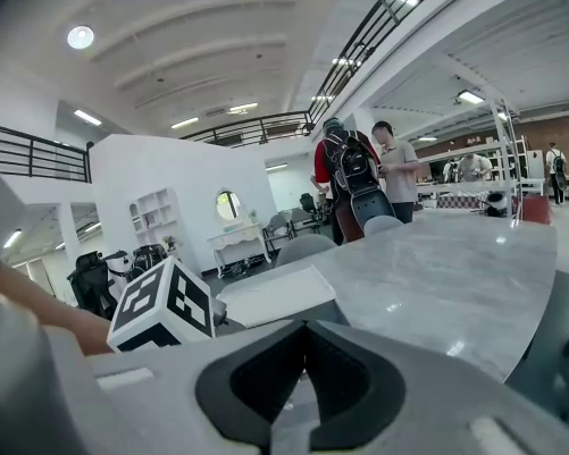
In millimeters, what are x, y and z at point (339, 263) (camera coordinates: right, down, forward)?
(191, 129, 575)

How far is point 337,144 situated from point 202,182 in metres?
2.819

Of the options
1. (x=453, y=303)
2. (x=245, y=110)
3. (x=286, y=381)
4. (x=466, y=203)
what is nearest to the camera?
(x=286, y=381)

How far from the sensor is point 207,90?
15.461 ft

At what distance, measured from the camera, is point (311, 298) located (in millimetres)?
288

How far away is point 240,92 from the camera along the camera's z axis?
5047mm

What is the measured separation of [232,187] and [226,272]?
5.345ft

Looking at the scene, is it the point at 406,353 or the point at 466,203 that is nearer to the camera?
the point at 406,353

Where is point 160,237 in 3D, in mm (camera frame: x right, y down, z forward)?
(-2428, 174, 3051)

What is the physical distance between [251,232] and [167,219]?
1.670 meters

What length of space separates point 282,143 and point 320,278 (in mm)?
5121

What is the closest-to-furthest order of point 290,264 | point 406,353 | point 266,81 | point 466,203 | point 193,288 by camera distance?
1. point 406,353
2. point 193,288
3. point 290,264
4. point 466,203
5. point 266,81

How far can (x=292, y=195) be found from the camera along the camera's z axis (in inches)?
205.60

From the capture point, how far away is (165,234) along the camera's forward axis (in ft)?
10.049

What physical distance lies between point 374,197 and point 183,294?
4.572ft

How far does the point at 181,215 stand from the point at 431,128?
4397mm

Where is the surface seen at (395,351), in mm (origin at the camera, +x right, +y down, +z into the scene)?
(45, 52, 52)

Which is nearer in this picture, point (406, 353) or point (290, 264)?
point (406, 353)

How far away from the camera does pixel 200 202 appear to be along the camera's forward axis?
3.246 meters

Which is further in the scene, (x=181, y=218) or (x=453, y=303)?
(x=181, y=218)

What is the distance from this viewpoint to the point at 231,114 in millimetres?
5694

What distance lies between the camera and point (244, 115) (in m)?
5.755

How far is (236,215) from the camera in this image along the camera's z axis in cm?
337.4
